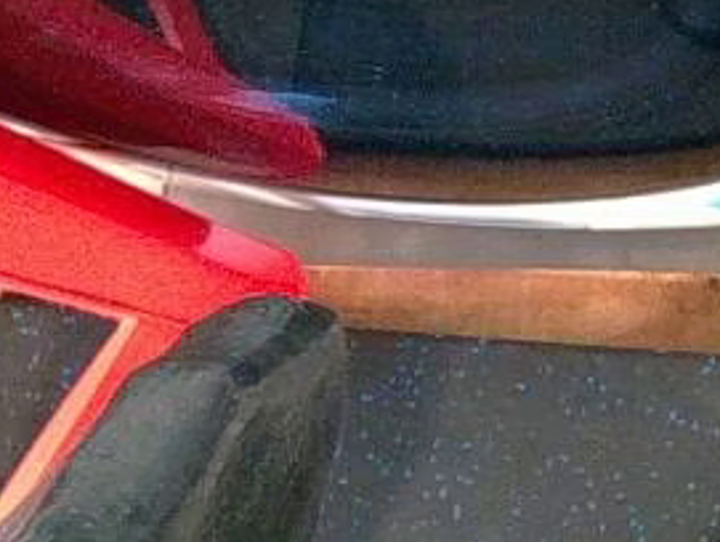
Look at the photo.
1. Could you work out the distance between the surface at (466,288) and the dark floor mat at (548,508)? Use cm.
That's roughly 17.0 cm.
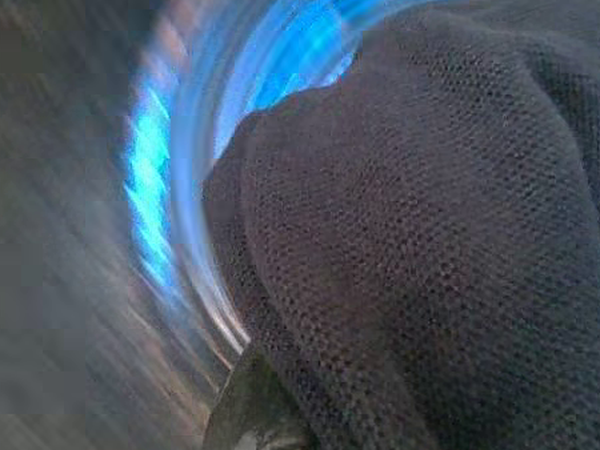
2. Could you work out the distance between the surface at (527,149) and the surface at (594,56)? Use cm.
That's roughly 2.6 cm.
